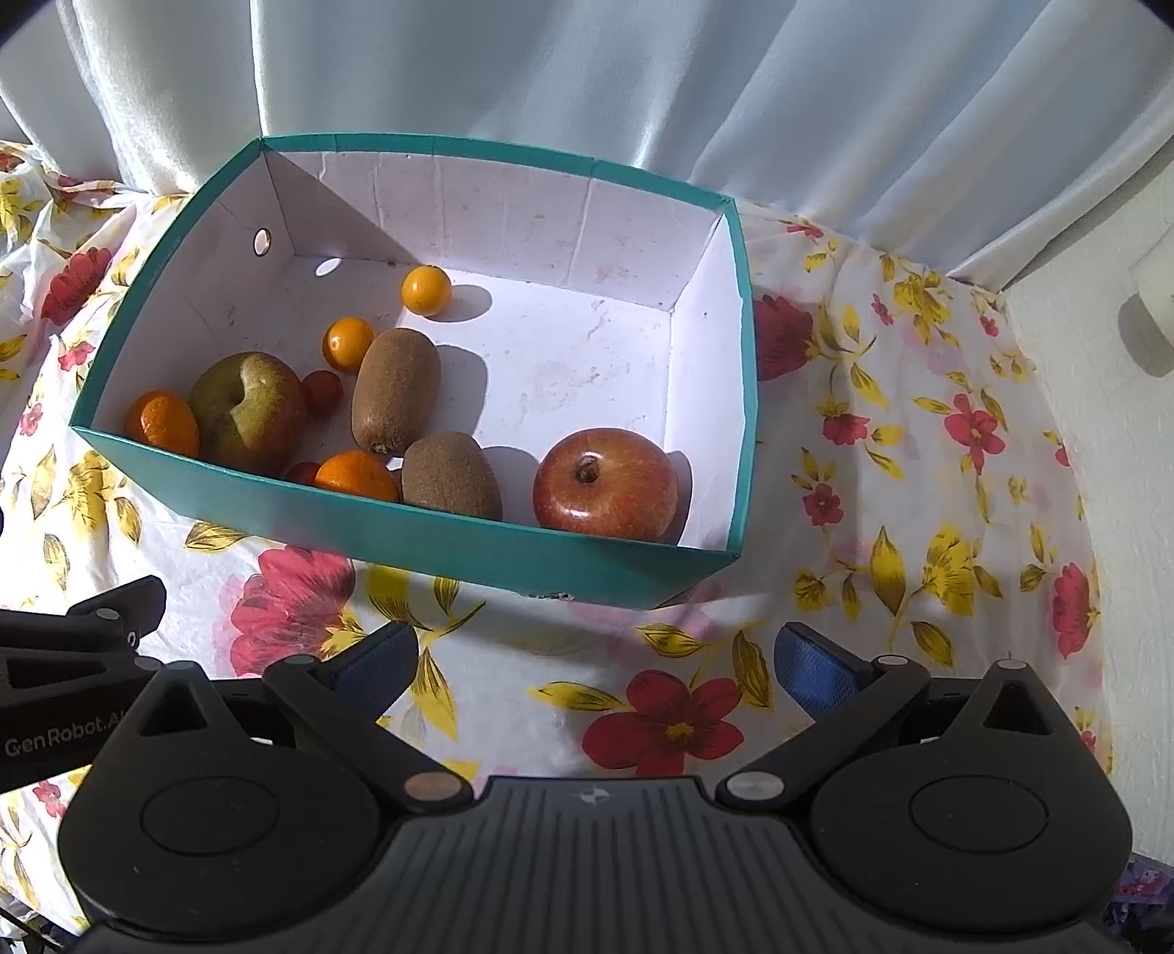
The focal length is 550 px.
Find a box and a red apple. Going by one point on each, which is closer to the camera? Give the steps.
Box: pixel (601, 306), depth: about 34.7 cm
Red apple: pixel (605, 481), depth: about 24.6 cm
Compare the depths: 24.6 < 34.7
Answer: red apple
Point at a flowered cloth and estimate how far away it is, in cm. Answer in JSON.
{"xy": [919, 518], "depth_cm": 33.6}
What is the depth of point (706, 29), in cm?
25.5
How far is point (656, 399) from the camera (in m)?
0.329
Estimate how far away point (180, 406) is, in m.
0.197
